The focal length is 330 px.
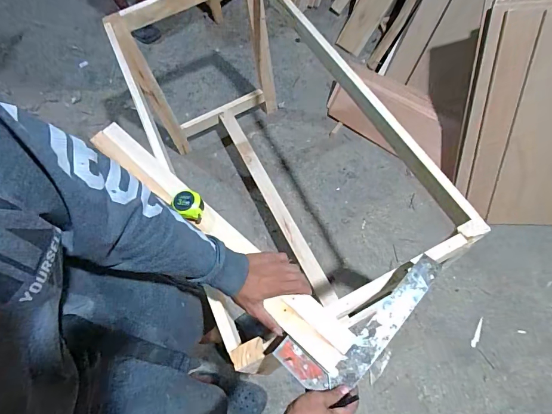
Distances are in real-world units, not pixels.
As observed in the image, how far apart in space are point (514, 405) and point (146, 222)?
143.4cm

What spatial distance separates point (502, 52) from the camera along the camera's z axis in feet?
4.060

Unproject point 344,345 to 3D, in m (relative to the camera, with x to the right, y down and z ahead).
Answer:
(0.110, 0.225, 0.540)

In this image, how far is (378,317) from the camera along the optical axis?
21.95 inches

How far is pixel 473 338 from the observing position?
1272 mm

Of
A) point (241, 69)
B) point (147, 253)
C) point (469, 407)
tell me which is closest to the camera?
point (147, 253)

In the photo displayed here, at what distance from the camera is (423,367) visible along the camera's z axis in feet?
4.045

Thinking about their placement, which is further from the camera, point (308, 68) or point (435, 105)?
point (308, 68)

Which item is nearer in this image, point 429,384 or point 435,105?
point 429,384

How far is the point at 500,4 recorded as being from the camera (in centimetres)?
111.5

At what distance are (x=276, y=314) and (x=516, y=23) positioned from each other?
1.295m

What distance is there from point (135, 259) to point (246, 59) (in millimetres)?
1911

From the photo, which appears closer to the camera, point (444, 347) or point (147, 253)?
point (147, 253)

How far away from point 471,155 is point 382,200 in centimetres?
44.4

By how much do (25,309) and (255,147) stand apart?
1551 mm

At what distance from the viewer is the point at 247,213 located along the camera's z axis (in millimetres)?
1648

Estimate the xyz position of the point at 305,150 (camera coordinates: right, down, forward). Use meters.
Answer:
(0.151, -0.290, 1.695)

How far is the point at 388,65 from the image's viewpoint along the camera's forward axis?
5.507 ft

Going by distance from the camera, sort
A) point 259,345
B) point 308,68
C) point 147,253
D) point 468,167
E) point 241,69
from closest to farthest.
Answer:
point 147,253 → point 259,345 → point 468,167 → point 308,68 → point 241,69

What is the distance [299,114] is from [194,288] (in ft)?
4.362

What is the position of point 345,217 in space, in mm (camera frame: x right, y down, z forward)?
(318, 48, 1533)

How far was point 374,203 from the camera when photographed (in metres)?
1.532

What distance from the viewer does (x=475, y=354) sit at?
124.7cm
